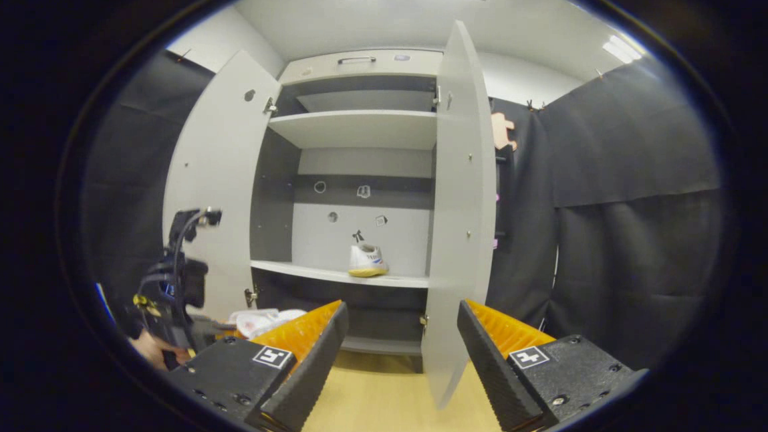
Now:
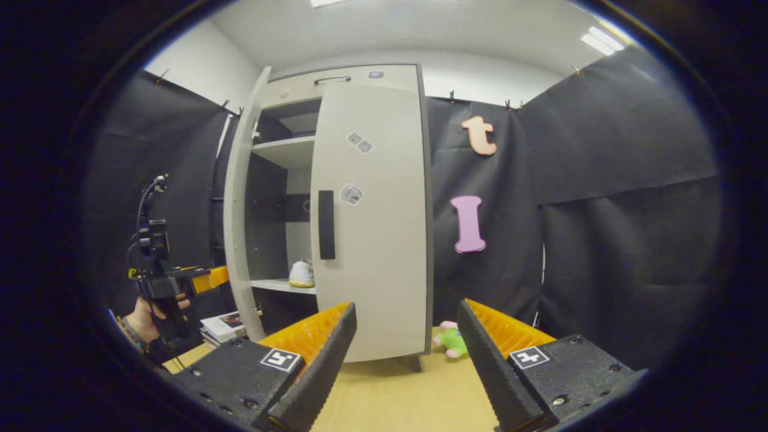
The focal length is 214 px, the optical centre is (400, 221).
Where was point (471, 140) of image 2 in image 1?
[492, 136]
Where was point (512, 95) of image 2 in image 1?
[534, 96]
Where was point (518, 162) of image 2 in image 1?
[537, 162]
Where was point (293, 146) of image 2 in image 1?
[312, 122]
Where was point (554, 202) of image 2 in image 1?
[572, 205]
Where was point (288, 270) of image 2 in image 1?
[291, 253]
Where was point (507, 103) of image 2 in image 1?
[529, 103]
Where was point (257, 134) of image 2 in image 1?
[275, 108]
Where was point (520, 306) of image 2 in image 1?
[528, 310]
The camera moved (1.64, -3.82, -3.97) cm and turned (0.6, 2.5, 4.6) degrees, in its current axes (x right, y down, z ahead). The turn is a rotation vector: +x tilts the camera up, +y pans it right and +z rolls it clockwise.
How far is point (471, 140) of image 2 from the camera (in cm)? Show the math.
In image 1: (492, 136)
Lens distortion: too large to triangulate
Depth by eye ≈ 105.9 cm
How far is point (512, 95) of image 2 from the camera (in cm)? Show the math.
In image 1: (534, 96)
Lens distortion: too large to triangulate
Depth by eye ≈ 112.3 cm
